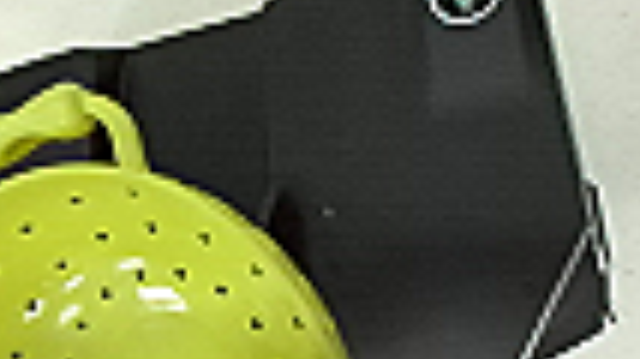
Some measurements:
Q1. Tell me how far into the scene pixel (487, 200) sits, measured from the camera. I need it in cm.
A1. 41.3 cm

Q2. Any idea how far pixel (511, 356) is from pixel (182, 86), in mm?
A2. 386 mm

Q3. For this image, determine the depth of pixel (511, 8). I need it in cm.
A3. 43.2 cm

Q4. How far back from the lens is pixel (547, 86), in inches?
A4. 16.5 in

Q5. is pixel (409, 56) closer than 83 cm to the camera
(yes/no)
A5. Yes

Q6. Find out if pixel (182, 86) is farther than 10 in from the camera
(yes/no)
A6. Yes

